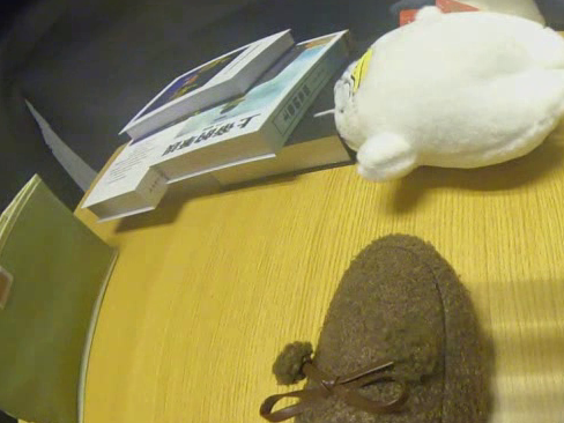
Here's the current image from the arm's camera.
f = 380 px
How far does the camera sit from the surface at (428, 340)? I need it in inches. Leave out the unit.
6
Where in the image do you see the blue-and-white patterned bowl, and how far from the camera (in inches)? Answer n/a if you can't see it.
n/a
